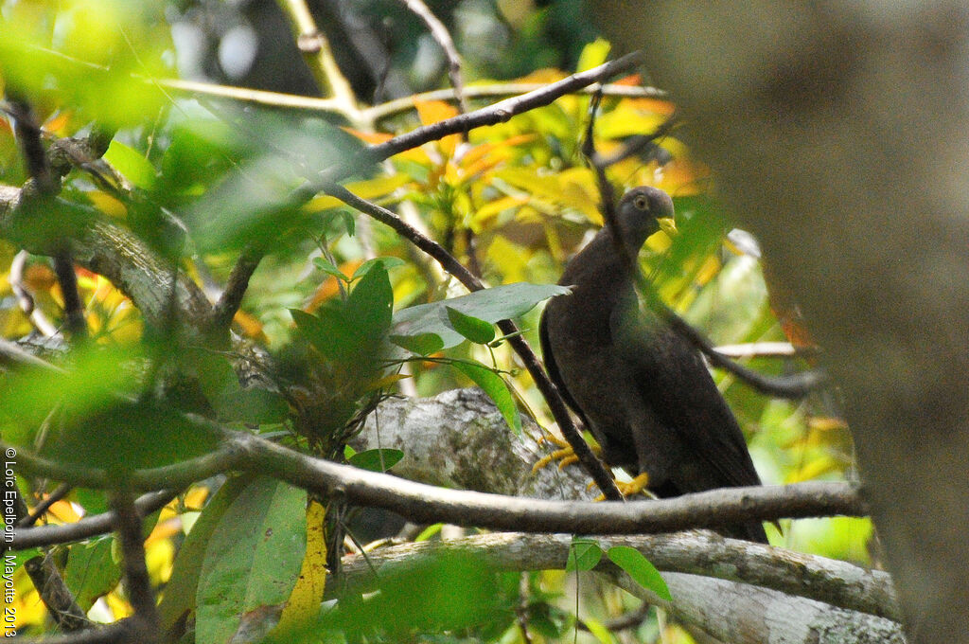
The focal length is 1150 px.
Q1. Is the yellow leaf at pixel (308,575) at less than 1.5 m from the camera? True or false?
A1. true

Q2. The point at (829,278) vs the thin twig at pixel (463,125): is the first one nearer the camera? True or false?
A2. true

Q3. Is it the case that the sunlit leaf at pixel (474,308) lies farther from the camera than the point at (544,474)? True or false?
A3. false

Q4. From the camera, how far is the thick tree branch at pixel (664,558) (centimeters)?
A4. 89.7 cm

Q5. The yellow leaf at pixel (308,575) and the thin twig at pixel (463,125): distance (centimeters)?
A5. 36.5 cm

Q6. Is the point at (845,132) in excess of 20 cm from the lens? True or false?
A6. true

